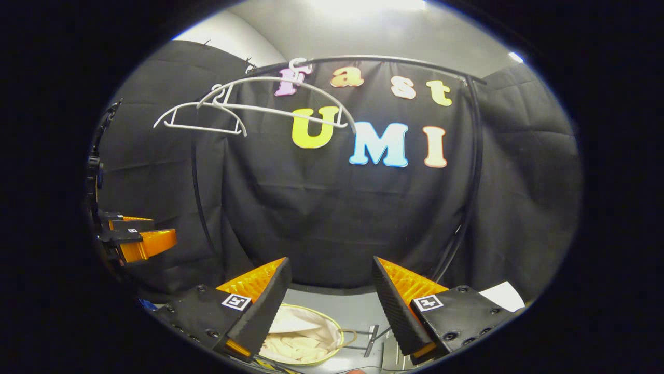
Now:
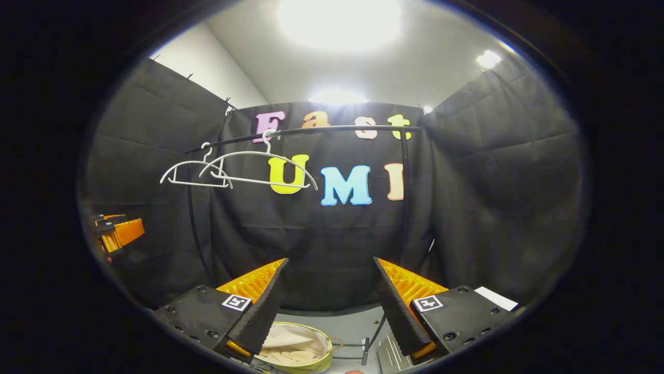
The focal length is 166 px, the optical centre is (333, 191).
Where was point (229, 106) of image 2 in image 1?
[250, 65]
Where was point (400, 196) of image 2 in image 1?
[438, 163]
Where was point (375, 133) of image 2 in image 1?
[414, 93]
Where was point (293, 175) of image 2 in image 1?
[319, 129]
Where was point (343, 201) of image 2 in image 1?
[375, 161]
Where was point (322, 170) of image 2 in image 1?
[354, 125]
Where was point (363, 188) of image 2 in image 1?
[399, 148]
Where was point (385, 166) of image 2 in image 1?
[423, 128]
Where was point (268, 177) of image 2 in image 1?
[290, 129]
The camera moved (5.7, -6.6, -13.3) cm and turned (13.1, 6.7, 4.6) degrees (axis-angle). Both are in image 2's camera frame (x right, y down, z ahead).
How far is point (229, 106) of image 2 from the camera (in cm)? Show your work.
In image 1: (250, 65)
Lens distortion: too large to triangulate
Estimated depth ≈ 116.0 cm
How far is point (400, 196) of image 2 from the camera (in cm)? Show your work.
In image 1: (438, 163)
Lens distortion: too large to triangulate
Estimated depth ≈ 108.9 cm
